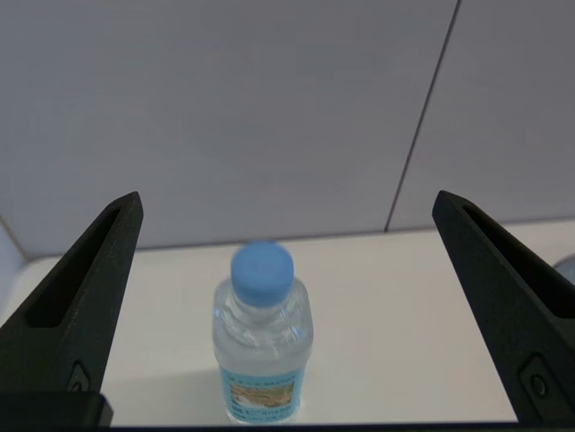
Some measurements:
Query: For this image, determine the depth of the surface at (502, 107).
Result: 36.1 cm.
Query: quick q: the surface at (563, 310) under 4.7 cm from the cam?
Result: No.
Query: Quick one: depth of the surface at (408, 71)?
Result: 32.1 cm.
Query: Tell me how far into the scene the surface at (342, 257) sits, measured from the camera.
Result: 43.8 cm.
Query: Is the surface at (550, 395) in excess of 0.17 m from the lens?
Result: No.
